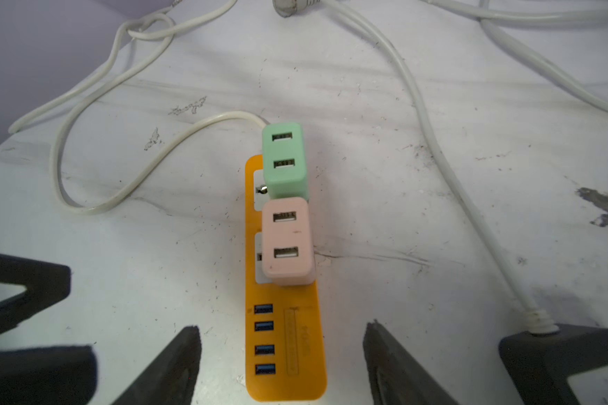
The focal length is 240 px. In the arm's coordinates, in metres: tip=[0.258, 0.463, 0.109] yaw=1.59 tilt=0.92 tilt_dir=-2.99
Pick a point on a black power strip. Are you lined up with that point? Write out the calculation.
Black power strip: pixel (546, 361)
Where the gripper would land if it went straight down: (292, 331)
Gap right in the image ≈ 0.133 m
Gap up in the image ≈ -0.014 m
Image right, in the arm's axes = (cos(yaw), sin(yaw)) = (cos(1.59), sin(1.59)) = (-0.019, 1.000)
Image up, in the arm's axes = (-sin(yaw), cos(yaw)) = (-1.000, -0.019)
Move = gap right * image right + gap up * image up = 0.133 * (-0.019, 1.000) + (-0.014) * (-1.000, -0.019) = (0.011, 0.133) m
Goal = tip + move = (0.258, 0.463) + (0.011, 0.133) = (0.269, 0.596) m
Length of the move = sqrt(0.011^2 + 0.133^2) = 0.133 m
Lined up (within 0.02 m)? 0.133 >= 0.02, so no
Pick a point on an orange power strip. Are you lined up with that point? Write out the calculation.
Orange power strip: pixel (307, 361)
Where the gripper would land if it went straight down: (292, 331)
Gap right in the image ≈ 0.008 m
Gap up in the image ≈ -0.015 m
Image right, in the arm's axes = (cos(yaw), sin(yaw)) = (cos(1.59), sin(1.59)) = (-0.019, 1.000)
Image up, in the arm's axes = (-sin(yaw), cos(yaw)) = (-1.000, -0.019)
Move = gap right * image right + gap up * image up = 0.008 * (-0.019, 1.000) + (-0.015) * (-1.000, -0.019) = (0.015, 0.008) m
Goal = tip + move = (0.258, 0.463) + (0.015, 0.008) = (0.273, 0.471) m
Length of the move = sqrt(0.015^2 + 0.008^2) = 0.017 m
Lined up (within 0.02 m)? 0.017 < 0.02, so yes
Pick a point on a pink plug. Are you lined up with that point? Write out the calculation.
Pink plug: pixel (287, 242)
Where the gripper would land if it went straight down: (292, 331)
Gap right in the image ≈ 0.004 m
Gap up in the image ≈ 0.040 m
Image right, in the arm's axes = (cos(yaw), sin(yaw)) = (cos(1.59), sin(1.59)) = (-0.019, 1.000)
Image up, in the arm's axes = (-sin(yaw), cos(yaw)) = (-1.000, -0.019)
Move = gap right * image right + gap up * image up = 0.004 * (-0.019, 1.000) + 0.040 * (-1.000, -0.019) = (-0.040, 0.003) m
Goal = tip + move = (0.258, 0.463) + (-0.040, 0.003) = (0.218, 0.466) m
Length of the move = sqrt((-0.040)^2 + 0.003^2) = 0.040 m
Lined up (within 0.02 m)? 0.040 >= 0.02, so no
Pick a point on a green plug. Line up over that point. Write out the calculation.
Green plug: pixel (283, 159)
Where the gripper would land if it went straight down: (292, 331)
Gap right in the image ≈ 0.003 m
Gap up in the image ≈ 0.086 m
Image right, in the arm's axes = (cos(yaw), sin(yaw)) = (cos(1.59), sin(1.59)) = (-0.019, 1.000)
Image up, in the arm's axes = (-sin(yaw), cos(yaw)) = (-1.000, -0.019)
Move = gap right * image right + gap up * image up = 0.003 * (-0.019, 1.000) + 0.086 * (-1.000, -0.019) = (-0.086, 0.001) m
Goal = tip + move = (0.258, 0.463) + (-0.086, 0.001) = (0.172, 0.464) m
Length of the move = sqrt((-0.086)^2 + 0.001^2) = 0.086 m
Lined up before moving (within 0.02 m)? 0.086 >= 0.02, so no
